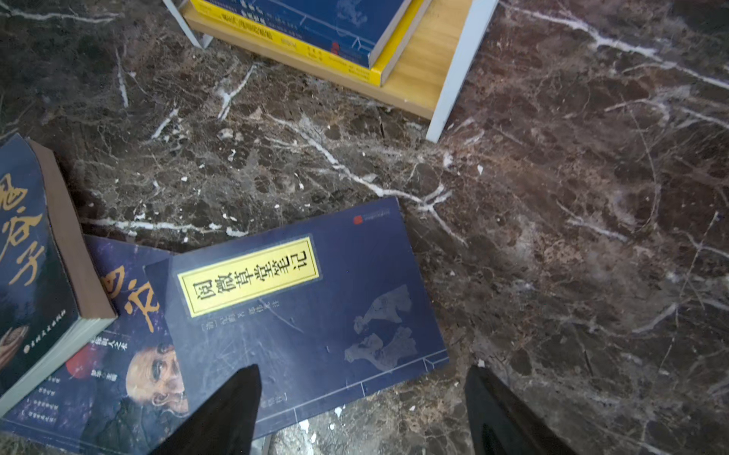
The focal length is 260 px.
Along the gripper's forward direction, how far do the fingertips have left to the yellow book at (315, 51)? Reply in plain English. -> It's 20.5 centimetres.
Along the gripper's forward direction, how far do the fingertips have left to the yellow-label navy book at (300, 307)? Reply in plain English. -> It's 8.8 centimetres.
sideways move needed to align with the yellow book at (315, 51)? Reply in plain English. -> For the yellow book at (315, 51): 3.6 centimetres left.
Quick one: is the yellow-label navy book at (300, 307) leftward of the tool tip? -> Yes
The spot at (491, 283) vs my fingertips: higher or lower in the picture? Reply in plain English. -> The spot at (491, 283) is higher in the picture.
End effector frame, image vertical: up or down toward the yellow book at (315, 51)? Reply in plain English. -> Camera frame says up.
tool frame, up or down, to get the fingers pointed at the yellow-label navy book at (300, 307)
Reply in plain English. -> It's down in the gripper's frame.
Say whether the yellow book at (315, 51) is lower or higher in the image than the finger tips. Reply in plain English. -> In the image, the yellow book at (315, 51) appears higher than the finger tips.
